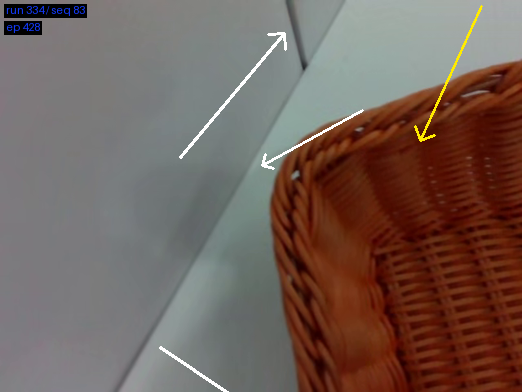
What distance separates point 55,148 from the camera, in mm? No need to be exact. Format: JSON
{"estimate_mm": 153}
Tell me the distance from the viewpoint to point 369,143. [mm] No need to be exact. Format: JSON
{"estimate_mm": 193}
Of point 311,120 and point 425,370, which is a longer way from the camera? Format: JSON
{"estimate": "point 311,120"}
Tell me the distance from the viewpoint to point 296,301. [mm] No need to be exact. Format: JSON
{"estimate_mm": 180}
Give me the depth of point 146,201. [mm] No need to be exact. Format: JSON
{"estimate_mm": 214}
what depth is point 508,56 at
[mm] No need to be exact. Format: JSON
{"estimate_mm": 278}
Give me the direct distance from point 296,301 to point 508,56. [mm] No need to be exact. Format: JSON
{"estimate_mm": 197}
